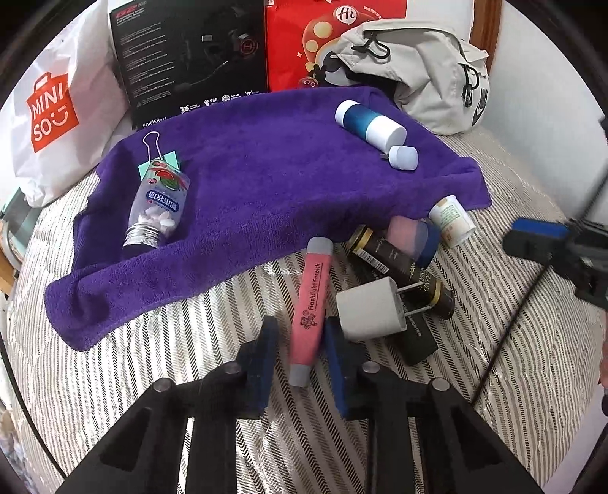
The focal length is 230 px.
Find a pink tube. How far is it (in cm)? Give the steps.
Pixel: (310, 304)
Endpoints: (294, 309), (324, 315)
Apparent size = sqrt((324 - 294)^2 + (315 - 309)^2) = 31 px
True size: about 1.6 cm
Distance from the camera = focal length * true size / apparent size = 230 * 1.6 / 31 = 11.9 cm
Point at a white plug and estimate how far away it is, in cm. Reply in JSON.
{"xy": [370, 313], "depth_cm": 10.3}
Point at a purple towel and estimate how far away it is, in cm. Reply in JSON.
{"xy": [265, 182], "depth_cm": 18.1}
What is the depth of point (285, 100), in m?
0.233
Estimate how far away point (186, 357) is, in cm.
11.5
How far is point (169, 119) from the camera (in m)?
0.201
